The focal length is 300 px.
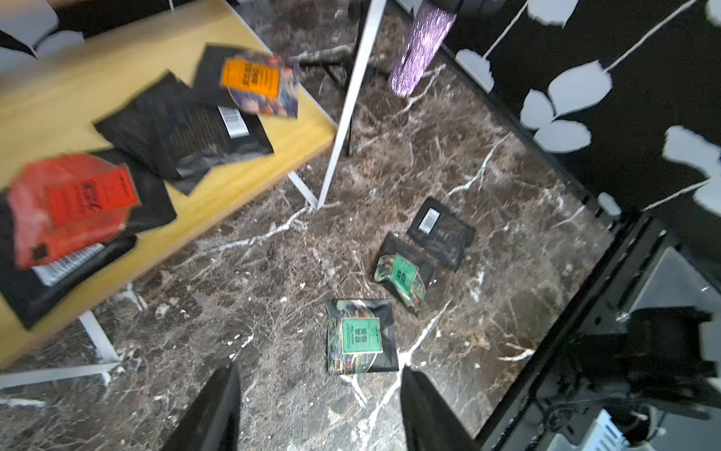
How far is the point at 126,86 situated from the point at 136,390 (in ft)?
0.916

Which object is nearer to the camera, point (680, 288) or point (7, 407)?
point (7, 407)

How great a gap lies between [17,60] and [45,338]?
455 millimetres

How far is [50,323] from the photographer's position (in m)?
0.167

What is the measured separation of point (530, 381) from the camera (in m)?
0.417

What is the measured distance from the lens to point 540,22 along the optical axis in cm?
54.6

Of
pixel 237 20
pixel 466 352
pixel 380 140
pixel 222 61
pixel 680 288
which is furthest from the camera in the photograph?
pixel 680 288

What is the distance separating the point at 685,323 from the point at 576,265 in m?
0.178

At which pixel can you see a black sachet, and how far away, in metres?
(24,298), 0.164 metres

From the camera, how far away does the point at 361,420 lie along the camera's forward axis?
34.6cm

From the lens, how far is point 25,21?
0.349 m

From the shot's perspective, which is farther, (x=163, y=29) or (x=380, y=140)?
(x=380, y=140)

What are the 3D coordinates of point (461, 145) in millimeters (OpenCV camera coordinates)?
(171, -130, 533)

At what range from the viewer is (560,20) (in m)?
0.526

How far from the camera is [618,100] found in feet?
1.743

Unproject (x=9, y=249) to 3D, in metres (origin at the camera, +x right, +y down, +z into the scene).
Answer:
(-0.221, 0.014, 0.167)

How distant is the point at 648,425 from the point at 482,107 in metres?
0.498

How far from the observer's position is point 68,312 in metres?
0.171
